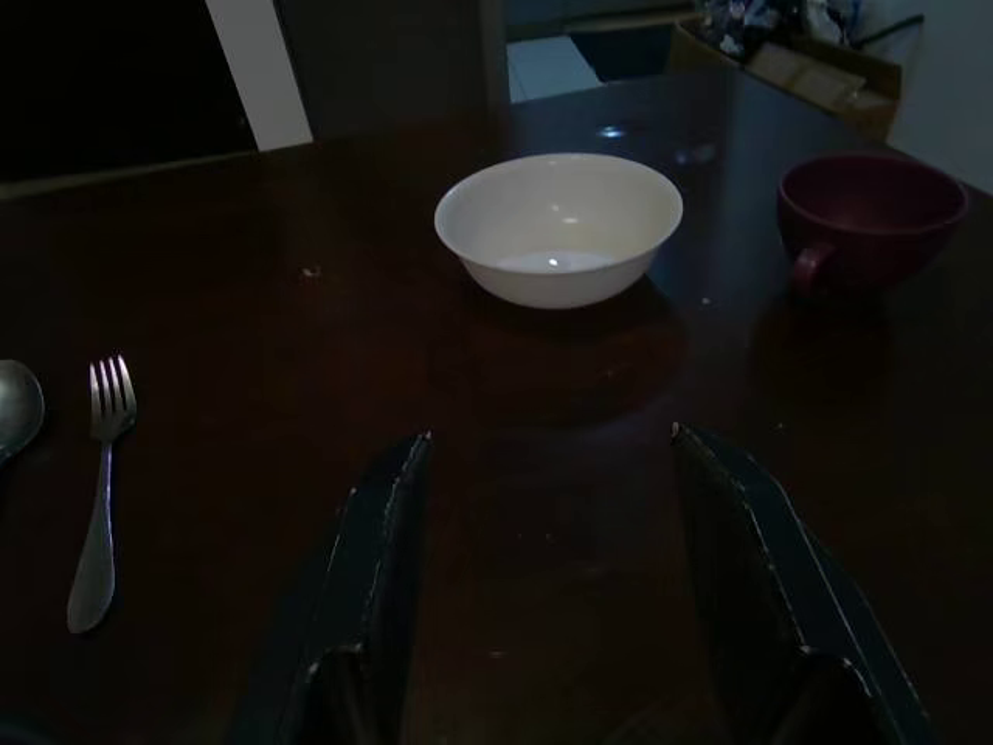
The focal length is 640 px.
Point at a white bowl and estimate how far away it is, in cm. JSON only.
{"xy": [553, 232], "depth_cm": 44.0}
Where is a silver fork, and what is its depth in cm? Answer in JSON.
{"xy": [112, 391], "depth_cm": 35.9}
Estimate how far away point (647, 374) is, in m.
0.344
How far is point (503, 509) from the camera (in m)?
0.287
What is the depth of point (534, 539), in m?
0.275
